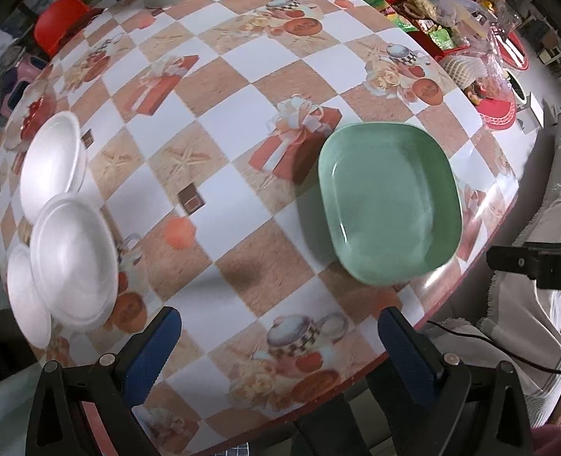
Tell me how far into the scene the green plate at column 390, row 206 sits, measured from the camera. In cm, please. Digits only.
22.9
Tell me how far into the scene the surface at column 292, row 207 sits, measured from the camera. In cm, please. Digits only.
22.8
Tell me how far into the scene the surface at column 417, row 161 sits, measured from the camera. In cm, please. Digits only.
22.8
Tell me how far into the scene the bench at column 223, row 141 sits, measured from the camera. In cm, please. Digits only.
23.2
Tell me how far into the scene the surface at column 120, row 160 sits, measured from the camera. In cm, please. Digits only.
22.9
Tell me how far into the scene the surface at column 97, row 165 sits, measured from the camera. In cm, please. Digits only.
22.8
